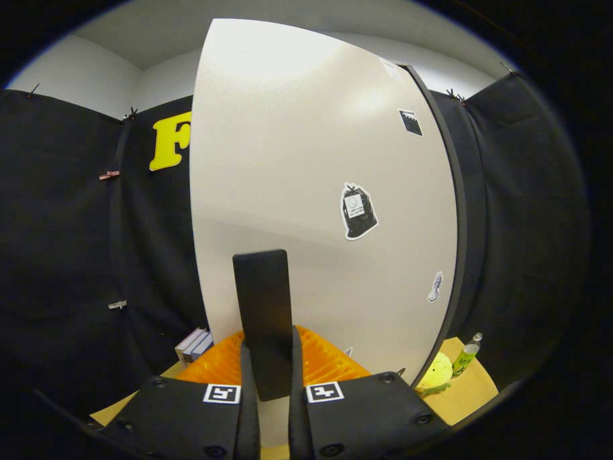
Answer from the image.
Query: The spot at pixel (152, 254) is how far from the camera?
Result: Depth: 76.7 centimeters.
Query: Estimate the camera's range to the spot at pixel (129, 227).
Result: About 75.8 centimeters.
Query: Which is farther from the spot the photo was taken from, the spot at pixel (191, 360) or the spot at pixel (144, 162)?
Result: The spot at pixel (144, 162), it's more distant.
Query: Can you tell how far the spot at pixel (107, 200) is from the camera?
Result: About 71.2 centimeters.
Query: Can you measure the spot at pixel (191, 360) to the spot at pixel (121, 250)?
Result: They're about 70.3 centimeters apart.
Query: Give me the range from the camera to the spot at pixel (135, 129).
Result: The spot at pixel (135, 129) sits about 77.8 centimeters away.
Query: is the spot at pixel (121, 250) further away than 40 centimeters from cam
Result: yes
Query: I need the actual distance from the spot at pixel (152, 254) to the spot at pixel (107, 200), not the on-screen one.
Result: Just about 39.9 centimeters.
